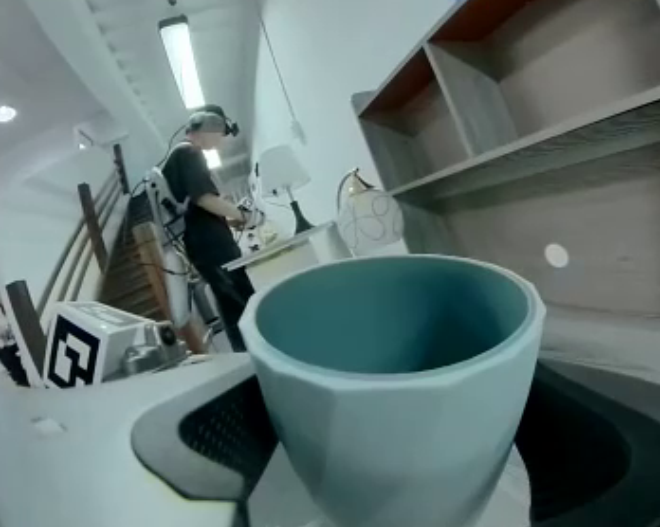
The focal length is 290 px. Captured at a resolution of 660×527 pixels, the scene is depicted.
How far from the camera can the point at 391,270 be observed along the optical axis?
104 mm

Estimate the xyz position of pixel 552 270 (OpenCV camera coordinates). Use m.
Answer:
(0.424, 0.025, 0.449)

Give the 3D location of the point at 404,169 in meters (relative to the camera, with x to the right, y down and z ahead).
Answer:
(0.183, -0.236, 0.676)

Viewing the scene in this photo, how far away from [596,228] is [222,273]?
158.6cm

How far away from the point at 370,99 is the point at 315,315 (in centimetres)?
59.8

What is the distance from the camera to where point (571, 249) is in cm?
39.1

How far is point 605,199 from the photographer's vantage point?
297 mm

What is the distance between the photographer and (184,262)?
1.61 meters

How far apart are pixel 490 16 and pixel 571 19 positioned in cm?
12.5

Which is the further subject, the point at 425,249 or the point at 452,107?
the point at 425,249

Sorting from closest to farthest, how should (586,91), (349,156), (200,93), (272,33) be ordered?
(586,91) < (349,156) < (272,33) < (200,93)

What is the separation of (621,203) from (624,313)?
20.4 cm

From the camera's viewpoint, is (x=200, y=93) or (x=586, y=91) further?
(x=200, y=93)

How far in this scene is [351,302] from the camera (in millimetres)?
107

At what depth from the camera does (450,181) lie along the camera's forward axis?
1.964ft

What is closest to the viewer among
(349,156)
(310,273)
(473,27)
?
(310,273)

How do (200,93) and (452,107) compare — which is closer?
(452,107)

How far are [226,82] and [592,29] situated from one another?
321.1cm

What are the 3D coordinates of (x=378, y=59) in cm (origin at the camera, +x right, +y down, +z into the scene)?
(11.1, -56.9, 67.7)

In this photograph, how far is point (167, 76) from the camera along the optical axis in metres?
2.25

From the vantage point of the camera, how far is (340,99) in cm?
98.2

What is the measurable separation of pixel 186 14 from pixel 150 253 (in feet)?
5.92

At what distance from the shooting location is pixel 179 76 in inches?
74.36
